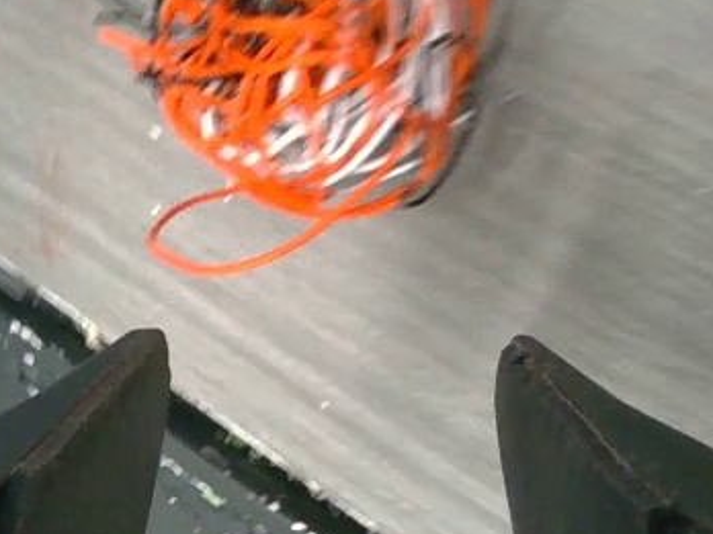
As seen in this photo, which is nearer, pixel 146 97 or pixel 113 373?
pixel 113 373

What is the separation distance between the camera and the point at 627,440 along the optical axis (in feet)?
0.318

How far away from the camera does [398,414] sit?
246 millimetres

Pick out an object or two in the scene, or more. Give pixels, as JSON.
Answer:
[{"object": "cables", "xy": [308, 1]}]

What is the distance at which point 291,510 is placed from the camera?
267mm

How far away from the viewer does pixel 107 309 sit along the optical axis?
10.99 inches

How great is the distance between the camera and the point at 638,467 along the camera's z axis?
8.9 centimetres

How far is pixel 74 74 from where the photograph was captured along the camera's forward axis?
269 mm

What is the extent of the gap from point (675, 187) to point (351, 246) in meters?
0.085

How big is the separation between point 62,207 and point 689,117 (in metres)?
0.186

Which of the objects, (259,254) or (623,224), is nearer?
(623,224)

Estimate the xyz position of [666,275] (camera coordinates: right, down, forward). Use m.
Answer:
(0.074, 0.002, 0.212)

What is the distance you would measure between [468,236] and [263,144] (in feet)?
0.194

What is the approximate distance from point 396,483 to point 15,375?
0.137 m

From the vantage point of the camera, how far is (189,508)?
10.97 inches

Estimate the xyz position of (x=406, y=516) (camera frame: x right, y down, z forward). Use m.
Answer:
(0.014, 0.070, 0.251)

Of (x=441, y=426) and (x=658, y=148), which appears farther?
(x=441, y=426)

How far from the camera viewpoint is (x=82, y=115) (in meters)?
0.270
